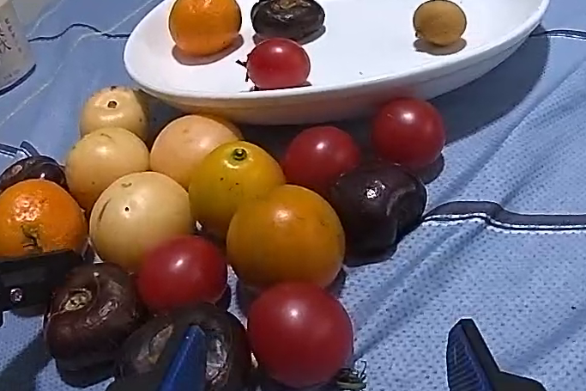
Which way should the wrist shift in the image, left or right, to go from hovering above the big orange at [34, 218] to hovering above the dark fruit at [223, 369]?
right

Would the big orange at [34, 218] be left of centre in a horizontally flipped copy of this image?
no

